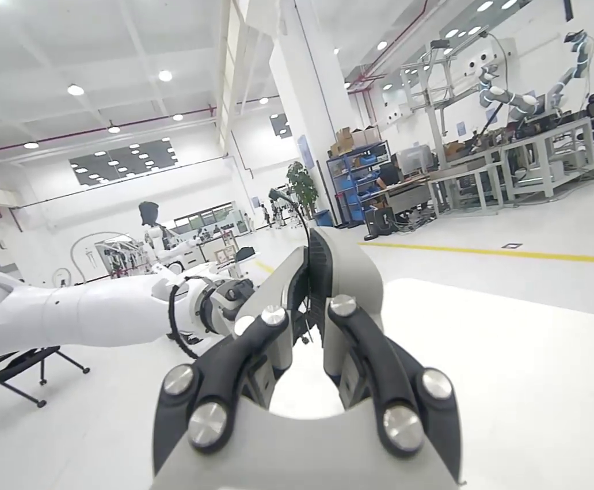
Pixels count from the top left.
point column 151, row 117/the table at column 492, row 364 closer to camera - The table at column 492, row 364
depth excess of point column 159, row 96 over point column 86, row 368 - 10.3 feet
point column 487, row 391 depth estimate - 1.2 feet
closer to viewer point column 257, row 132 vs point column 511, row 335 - Point column 511, row 335
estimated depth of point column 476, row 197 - 11.9 feet
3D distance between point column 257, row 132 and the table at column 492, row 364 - 23.5 feet
